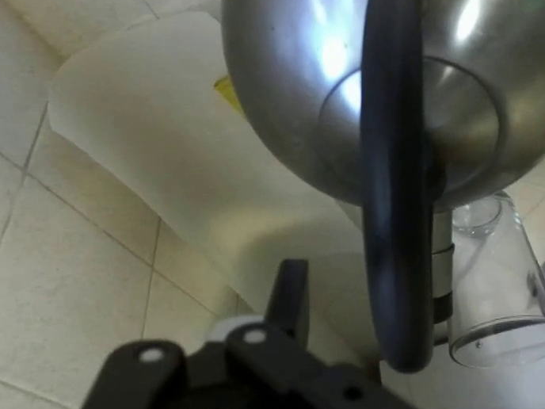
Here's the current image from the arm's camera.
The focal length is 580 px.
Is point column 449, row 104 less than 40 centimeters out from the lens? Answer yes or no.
yes
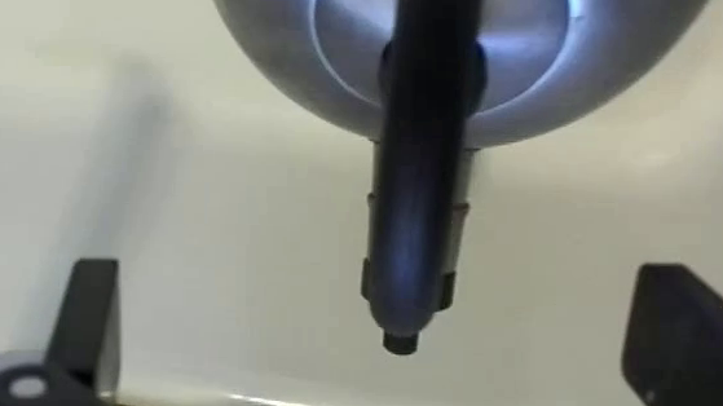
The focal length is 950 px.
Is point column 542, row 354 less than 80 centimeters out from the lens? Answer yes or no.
yes
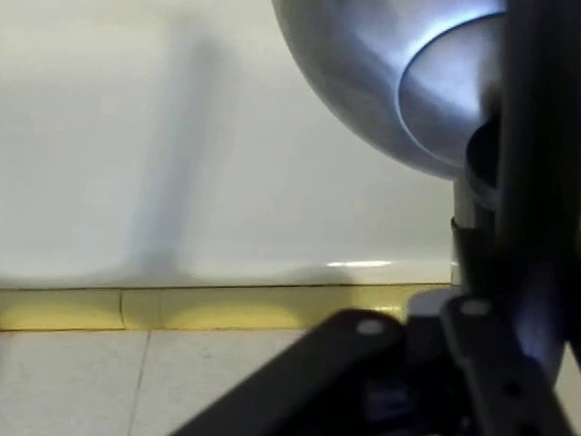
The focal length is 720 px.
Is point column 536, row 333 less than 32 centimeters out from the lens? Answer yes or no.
yes
